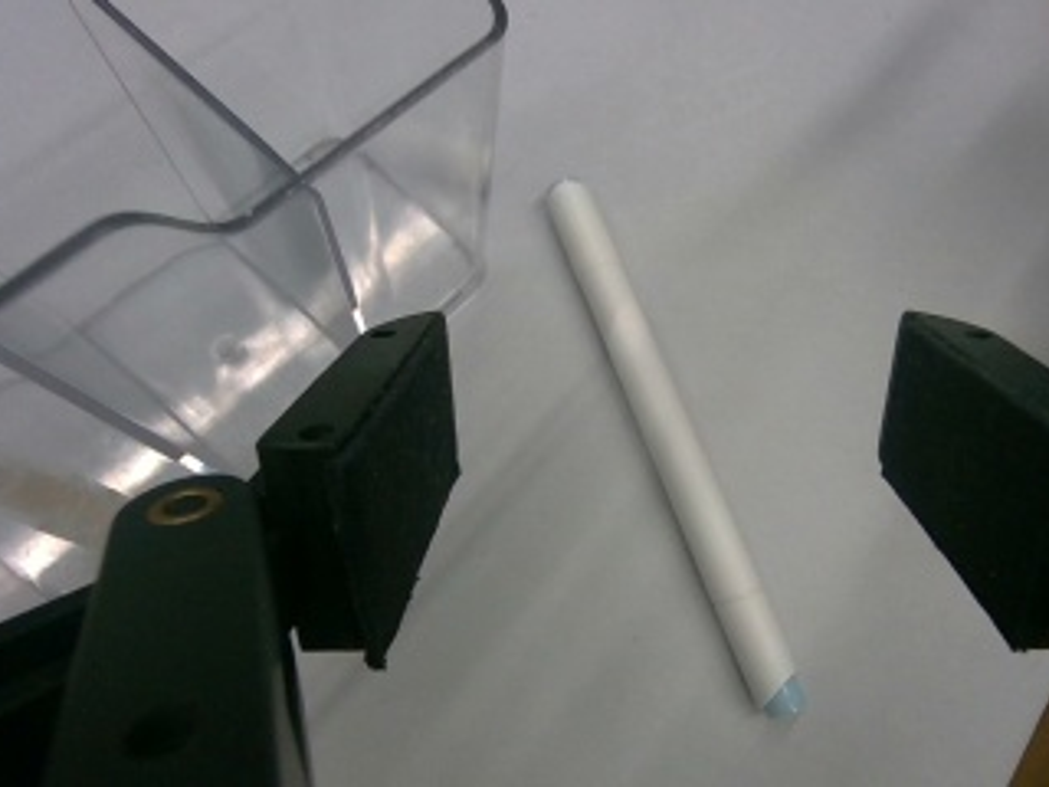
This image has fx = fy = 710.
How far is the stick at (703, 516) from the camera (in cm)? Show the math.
Physical size ≈ 14.9 cm
Opposite edges: (562, 181), (787, 716)
Size in pixels = √((787 - 562)² + (716 - 181)²) = 580 px
Distance = focal length · physical size / size in pixels = 710 · 14.9 / 580 = 18.2 cm
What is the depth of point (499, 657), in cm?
16.7
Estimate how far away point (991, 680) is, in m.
0.19
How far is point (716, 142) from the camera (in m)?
0.22
